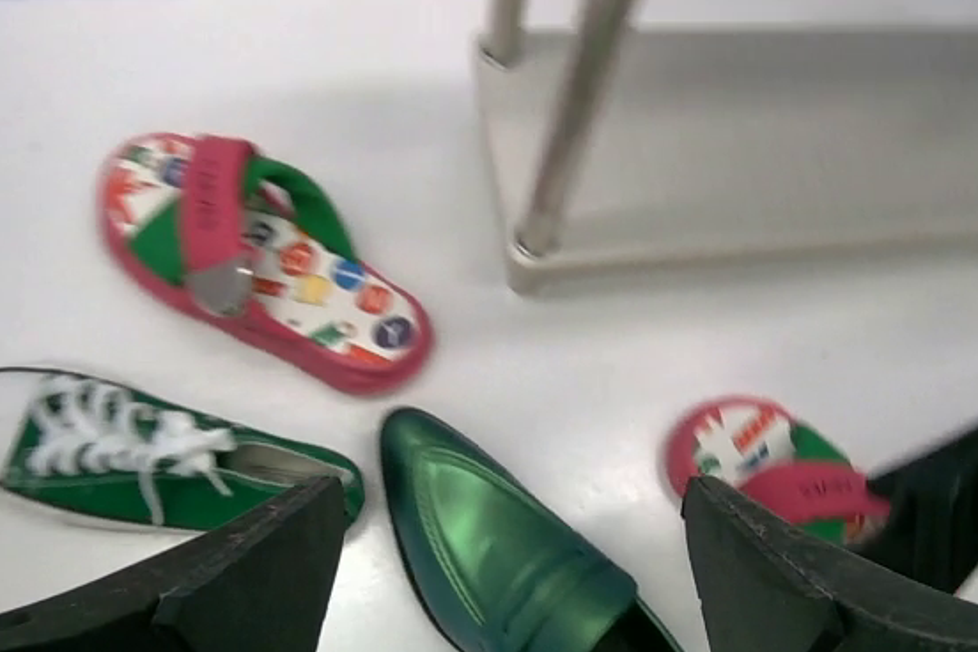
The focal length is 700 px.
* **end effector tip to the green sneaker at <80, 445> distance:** 35.7 cm
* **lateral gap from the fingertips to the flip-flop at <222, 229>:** 19.0 cm to the left
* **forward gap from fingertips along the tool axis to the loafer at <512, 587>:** 9.4 cm
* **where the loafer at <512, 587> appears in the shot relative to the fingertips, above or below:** below
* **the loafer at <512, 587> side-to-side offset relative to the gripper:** 1.0 cm to the left
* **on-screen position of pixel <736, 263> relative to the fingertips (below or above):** above
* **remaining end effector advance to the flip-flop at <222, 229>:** 27.6 cm
